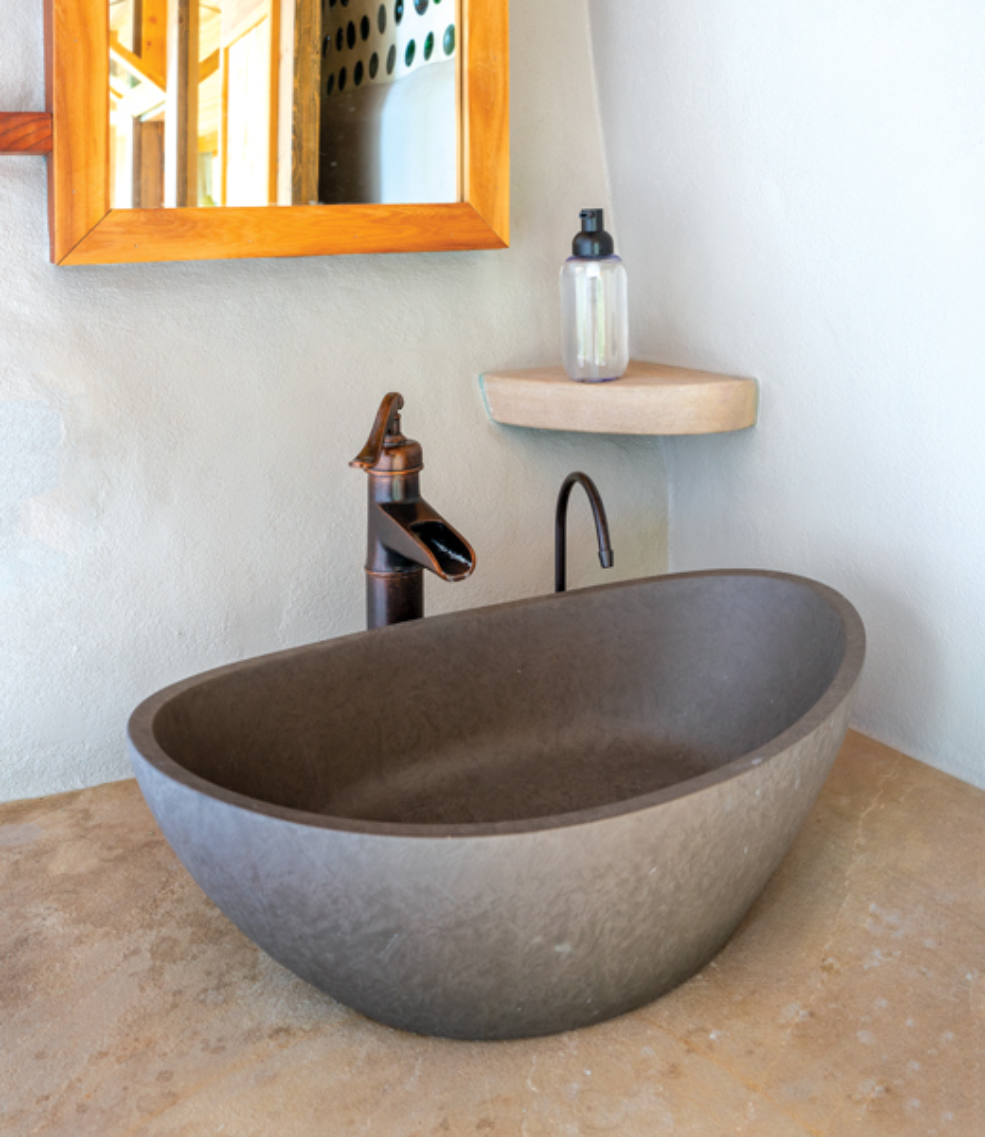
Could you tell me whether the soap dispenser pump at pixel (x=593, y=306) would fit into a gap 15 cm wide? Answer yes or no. Yes.
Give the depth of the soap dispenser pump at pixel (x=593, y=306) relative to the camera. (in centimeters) 164.9 cm.
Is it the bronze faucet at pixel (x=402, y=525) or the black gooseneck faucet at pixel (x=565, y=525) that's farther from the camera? The black gooseneck faucet.
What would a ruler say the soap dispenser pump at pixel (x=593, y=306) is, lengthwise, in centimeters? 16.3 cm.
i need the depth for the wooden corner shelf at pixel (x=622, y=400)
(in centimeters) 162.0 cm.
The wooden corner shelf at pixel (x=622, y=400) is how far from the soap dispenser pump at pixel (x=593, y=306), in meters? 0.100 m.
